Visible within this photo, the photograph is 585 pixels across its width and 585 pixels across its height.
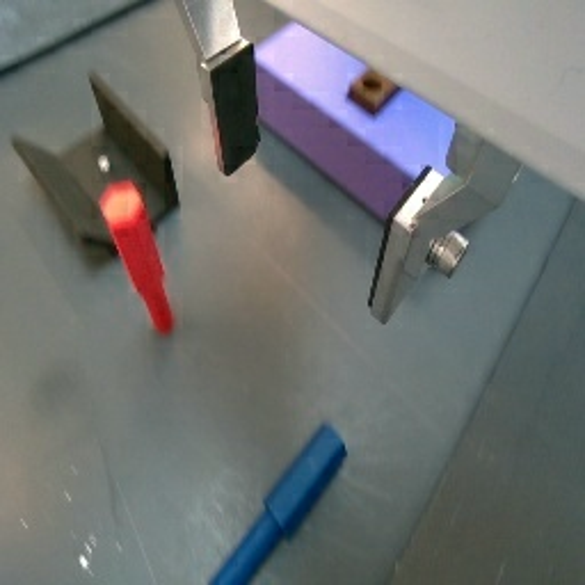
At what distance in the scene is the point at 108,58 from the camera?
43.1 cm

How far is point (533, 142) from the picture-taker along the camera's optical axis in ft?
0.198

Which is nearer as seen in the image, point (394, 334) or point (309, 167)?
point (394, 334)

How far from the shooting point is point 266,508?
0.706 ft

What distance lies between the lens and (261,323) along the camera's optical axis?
0.284 metres

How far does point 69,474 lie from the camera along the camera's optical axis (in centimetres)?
23.1

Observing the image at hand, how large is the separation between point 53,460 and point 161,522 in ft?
0.266

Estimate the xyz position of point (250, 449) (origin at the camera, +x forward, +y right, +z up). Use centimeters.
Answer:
(24.2, -2.4, -8.0)

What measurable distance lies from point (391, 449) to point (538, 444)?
85 mm

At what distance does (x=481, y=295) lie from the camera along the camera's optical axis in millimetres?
303

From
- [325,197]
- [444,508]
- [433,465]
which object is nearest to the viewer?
[444,508]

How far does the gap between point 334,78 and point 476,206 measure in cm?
27.8

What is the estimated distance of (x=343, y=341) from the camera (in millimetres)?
280

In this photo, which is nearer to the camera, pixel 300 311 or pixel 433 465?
pixel 433 465

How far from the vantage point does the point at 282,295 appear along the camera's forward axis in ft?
0.970

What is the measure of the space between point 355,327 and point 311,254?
0.064 m

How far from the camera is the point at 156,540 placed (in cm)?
21.7

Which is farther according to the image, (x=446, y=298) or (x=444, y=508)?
(x=446, y=298)

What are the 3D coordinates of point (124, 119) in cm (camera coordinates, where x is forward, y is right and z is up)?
(31.5, -14.4, 11.5)

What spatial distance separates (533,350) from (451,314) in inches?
2.36

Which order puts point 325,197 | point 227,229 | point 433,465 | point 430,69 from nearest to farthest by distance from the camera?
1. point 430,69
2. point 433,465
3. point 227,229
4. point 325,197

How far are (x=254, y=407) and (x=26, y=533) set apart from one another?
15.0 cm

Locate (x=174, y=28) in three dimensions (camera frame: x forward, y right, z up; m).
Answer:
(0.464, -0.146, 0.260)
